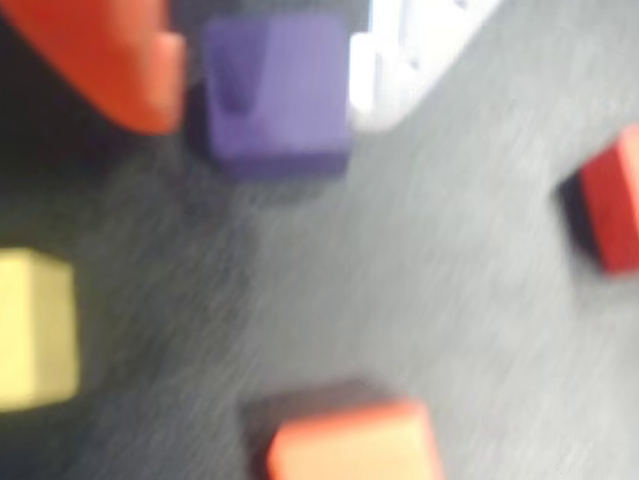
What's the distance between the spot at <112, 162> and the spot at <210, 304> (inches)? 1.4 inches.
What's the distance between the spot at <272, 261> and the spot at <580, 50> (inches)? 3.1 inches.
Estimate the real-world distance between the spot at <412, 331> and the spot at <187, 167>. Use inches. 2.2 inches.
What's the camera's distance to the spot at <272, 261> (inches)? 5.8 inches.
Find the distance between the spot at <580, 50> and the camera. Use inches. 6.2 inches.
